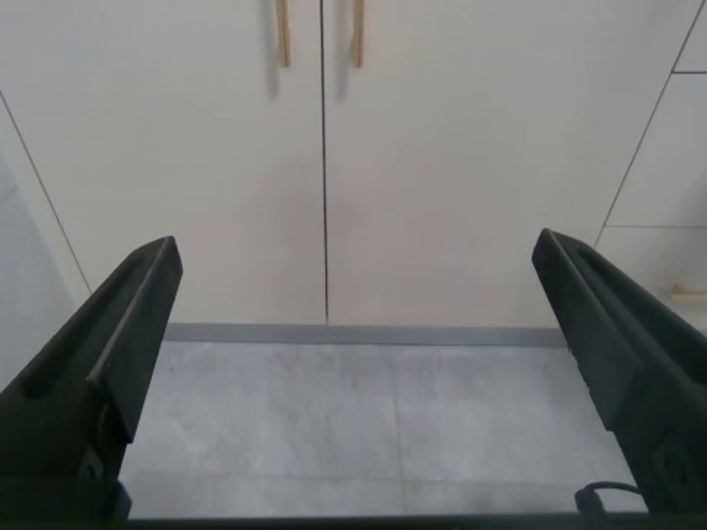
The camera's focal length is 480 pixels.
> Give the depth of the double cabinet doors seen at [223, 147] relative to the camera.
0.642 meters
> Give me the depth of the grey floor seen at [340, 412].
0.883 meters
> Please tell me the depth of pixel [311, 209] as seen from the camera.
0.716 meters
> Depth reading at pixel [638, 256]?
0.812 meters
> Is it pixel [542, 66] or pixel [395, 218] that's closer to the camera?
Pixel [542, 66]
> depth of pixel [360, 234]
0.752 meters
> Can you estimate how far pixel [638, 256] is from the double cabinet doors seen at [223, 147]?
0.682 meters
